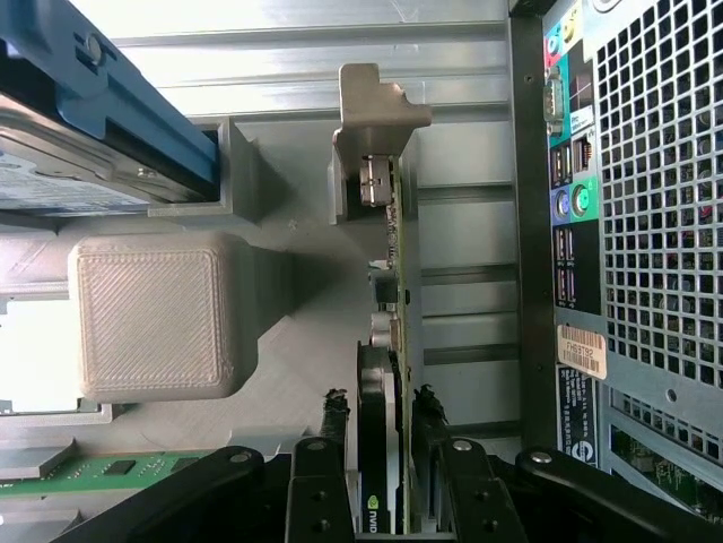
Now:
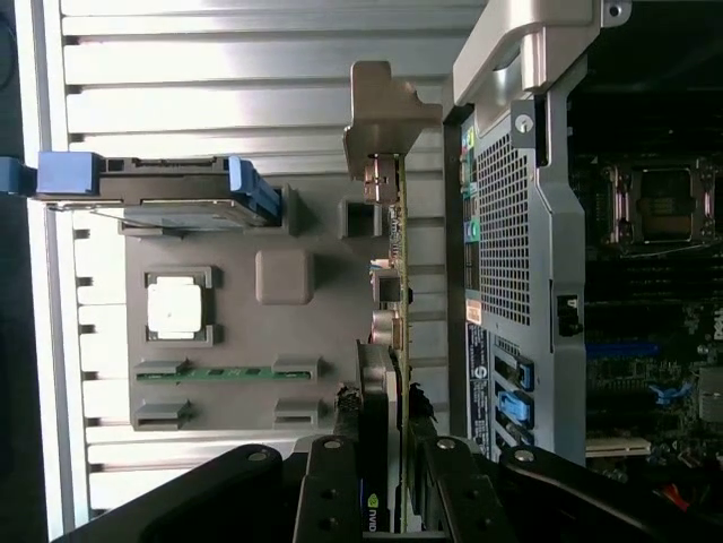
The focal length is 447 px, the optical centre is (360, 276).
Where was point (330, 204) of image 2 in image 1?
[315, 165]
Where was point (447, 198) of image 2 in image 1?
[519, 150]
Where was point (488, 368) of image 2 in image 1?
[596, 444]
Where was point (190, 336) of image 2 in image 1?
[71, 406]
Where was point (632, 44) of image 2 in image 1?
out of view
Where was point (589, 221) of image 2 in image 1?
out of view
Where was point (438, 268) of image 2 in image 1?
[502, 272]
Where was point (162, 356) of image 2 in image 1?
[28, 441]
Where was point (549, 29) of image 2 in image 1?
out of view
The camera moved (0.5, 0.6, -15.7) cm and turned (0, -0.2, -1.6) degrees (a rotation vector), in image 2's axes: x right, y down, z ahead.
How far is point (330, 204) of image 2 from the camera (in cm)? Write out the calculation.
In image 1: (315, 165)
Lens distortion: small
Corrected for the turn = (315, 165) rotated by (0, 0.2, 1.6) degrees = (320, 164)
Disparity in y = 164 - 204 = -40 px
Pixels from centre = 164 - 276 = -112 px
Depth = (focal length * move down - pixels from centre * move ahead) / disparity = (447 * 0.6 - (-112) * (-15.7)) / (-40) = (268.2 - 1758.4) / (-40) = -1490.2 / (-40) = 37.3 cm
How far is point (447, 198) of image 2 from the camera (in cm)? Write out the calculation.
In image 1: (519, 150)
Lens distortion: small
Corrected for the turn = (519, 150) rotated by (0, 0.2, 1.6) degrees = (524, 154)
Disparity in x = 524 - 447 = 77 px
Pixels from centre = 524 - 360 = 164 px
Depth = (focal length * move right - pixels from centre * move ahead) / disparity = (447 * 0.5 - 164 * (-15.7)) / 77 = (223.5 - (-2574.8)) / 77 = 2798.3 / 77 = 36.3 cm
